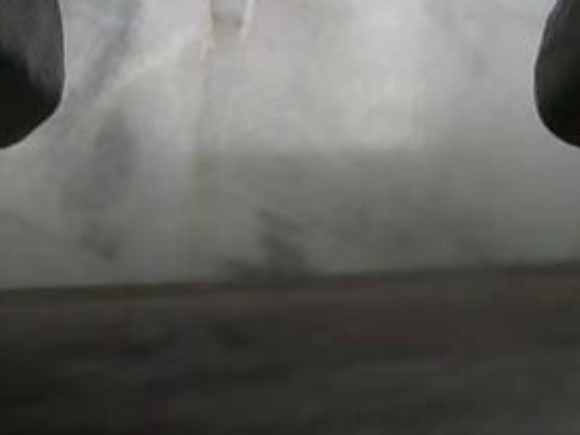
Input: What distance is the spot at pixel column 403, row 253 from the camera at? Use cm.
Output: 68.5
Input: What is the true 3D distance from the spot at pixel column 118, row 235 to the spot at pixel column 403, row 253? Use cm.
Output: 23.8
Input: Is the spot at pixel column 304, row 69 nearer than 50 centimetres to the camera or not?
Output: Nope.
